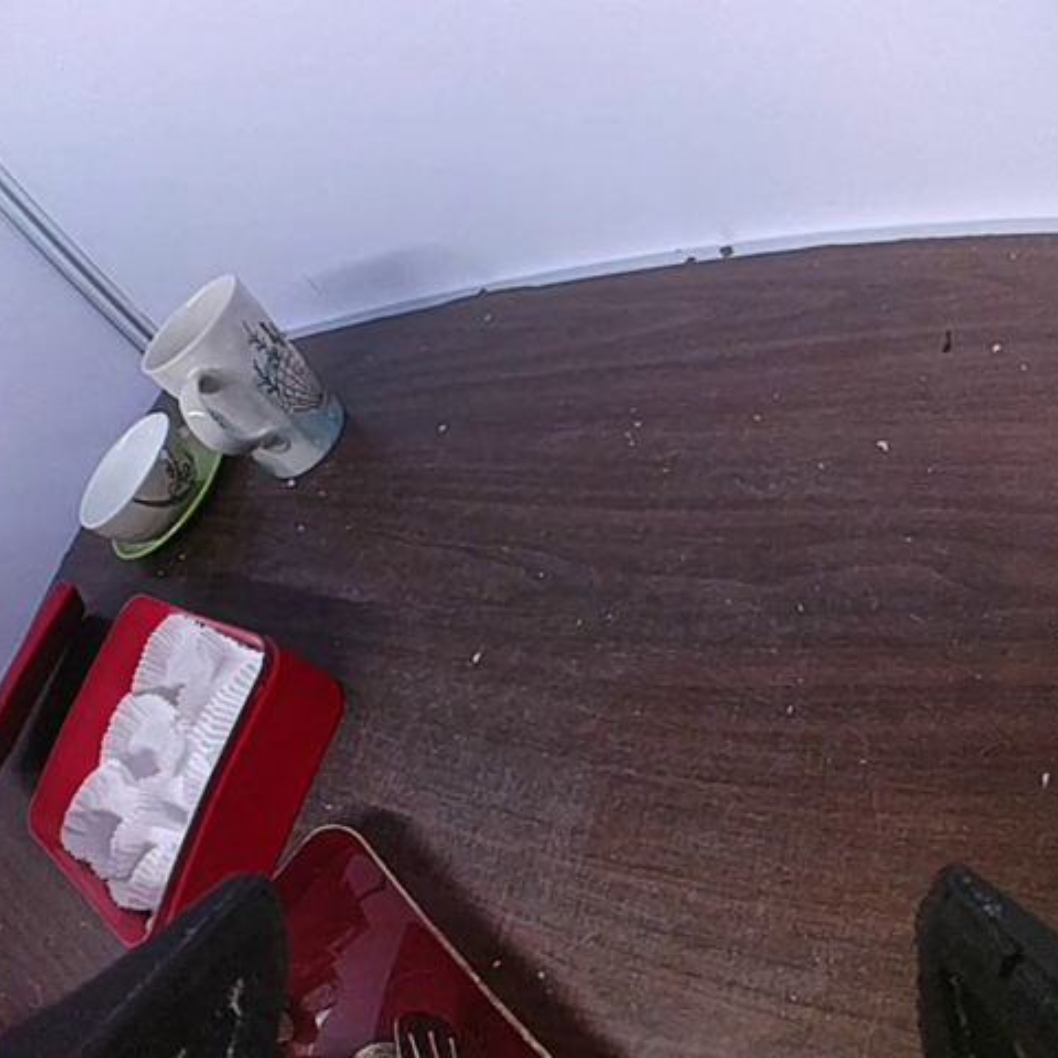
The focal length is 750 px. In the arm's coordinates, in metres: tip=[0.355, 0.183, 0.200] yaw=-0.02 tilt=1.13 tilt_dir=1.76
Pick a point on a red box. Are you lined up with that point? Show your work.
Red box: at (270, 761)
Spot straight below the gripper: (810, 974)
Gap right in the picture ≈ -0.248 m
Gap up in the picture ≈ 0.108 m
Picture right, in the arm's axes = (cos(yaw), sin(yaw)) = (cos(-0.02), sin(-0.02)) = (1.000, -0.020)
Picture up, in the arm's axes = (-sin(yaw), cos(yaw)) = (0.020, 1.000)
Move = gap right · picture right + gap up · picture up = -0.248 · (1.000, -0.020) + 0.108 · (0.020, 1.000) = (-0.246, 0.113) m
Goal = tip + move = (0.355, 0.183) + (-0.246, 0.113) = (0.109, 0.296) m
Length of the move = √((-0.246)² + 0.113²) = 0.271 m
Lined up (within 0.02 m)? 0.271 ≥ 0.02, so no
